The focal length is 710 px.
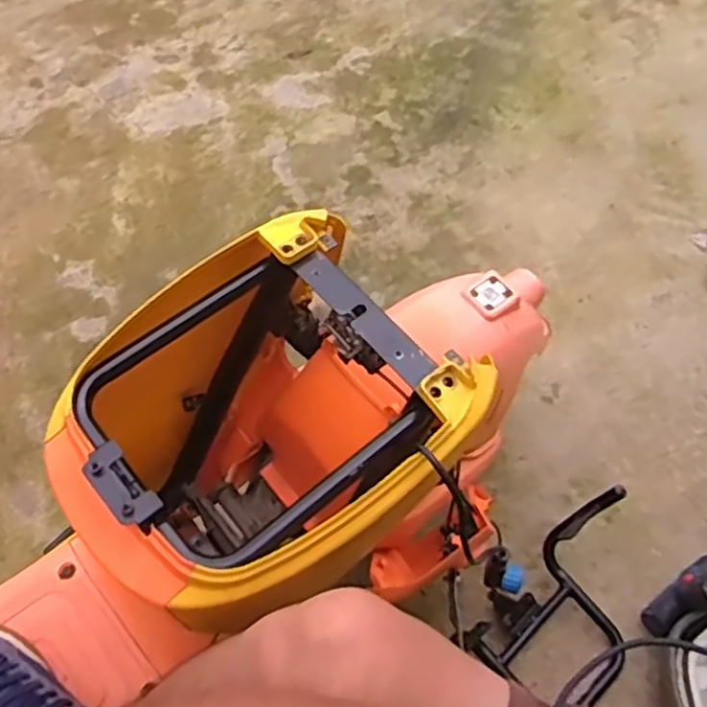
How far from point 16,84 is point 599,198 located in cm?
157.6

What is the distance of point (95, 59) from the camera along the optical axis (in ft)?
6.809

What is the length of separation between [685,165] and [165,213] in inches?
46.78

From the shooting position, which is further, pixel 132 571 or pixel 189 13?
pixel 189 13

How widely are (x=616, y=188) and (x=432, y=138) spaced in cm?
45.1

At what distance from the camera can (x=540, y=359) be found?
1307 millimetres

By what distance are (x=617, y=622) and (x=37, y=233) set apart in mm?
1398

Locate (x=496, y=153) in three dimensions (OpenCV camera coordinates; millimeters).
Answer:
(337, -469, 1680)

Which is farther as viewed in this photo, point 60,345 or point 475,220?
point 475,220

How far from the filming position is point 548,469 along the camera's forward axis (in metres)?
1.170

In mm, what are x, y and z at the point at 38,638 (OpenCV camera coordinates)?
(-333, 302, 754)

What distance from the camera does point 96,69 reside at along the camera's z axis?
2048 millimetres

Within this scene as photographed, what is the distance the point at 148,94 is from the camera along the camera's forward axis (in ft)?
6.281

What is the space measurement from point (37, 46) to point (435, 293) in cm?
180.8

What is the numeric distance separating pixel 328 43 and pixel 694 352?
1.351m

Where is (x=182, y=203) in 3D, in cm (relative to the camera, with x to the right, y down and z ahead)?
(-38.5, -33.7, 160.8)

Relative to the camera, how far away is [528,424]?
1.231 meters

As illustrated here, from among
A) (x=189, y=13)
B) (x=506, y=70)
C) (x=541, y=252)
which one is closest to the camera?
(x=541, y=252)

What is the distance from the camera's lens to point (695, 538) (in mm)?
1082

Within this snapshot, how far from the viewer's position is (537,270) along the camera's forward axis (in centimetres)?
145.1

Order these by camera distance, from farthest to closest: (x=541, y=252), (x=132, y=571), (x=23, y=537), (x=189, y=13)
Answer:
(x=189, y=13) → (x=541, y=252) → (x=23, y=537) → (x=132, y=571)

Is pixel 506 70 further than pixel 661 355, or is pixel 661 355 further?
pixel 506 70

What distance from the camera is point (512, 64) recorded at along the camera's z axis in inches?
76.20
